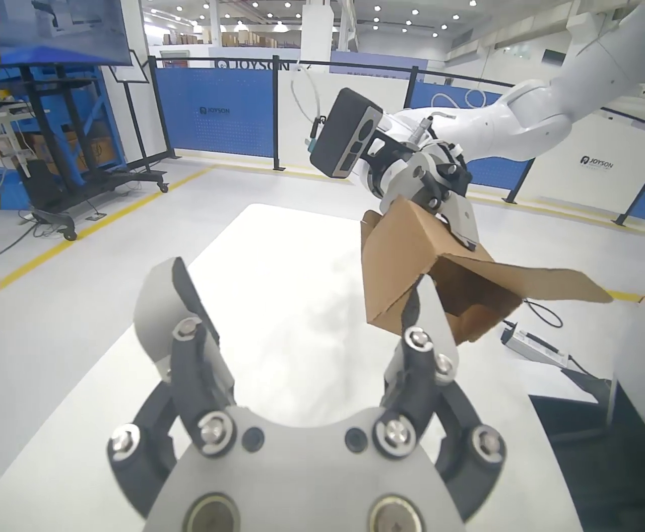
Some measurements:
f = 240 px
Which is the more faraway one, the carton at column 403, row 256 or the grey power brick at column 534, row 344?

The grey power brick

I'm wondering how far the carton at column 403, row 256 is from the grey power brick at column 534, row 344. Answer in millimeters.

About 1385 mm

What's the distance to the spot at column 58, row 452 from the camera position? Answer in millimeters.

About 218 mm

If you measured from the camera, would the spot at column 283, row 344 or the spot at column 256, row 284 be closer?

The spot at column 283, row 344

How far from the camera would you say the spot at column 286, row 31 is? Answer in millimeters.

About 3875 mm

From the camera's point of view, is the spot at column 321, row 460 or the spot at column 125, row 101 farther away?

The spot at column 125, row 101

Length of the straight line joining the spot at column 286, row 31 and the spot at column 283, row 344? Answer in millimeters.

About 5466 mm

Compute the norm of the vector from the spot at column 125, row 101 to the spot at column 256, row 284. Answer in millimeters.

About 3353 mm

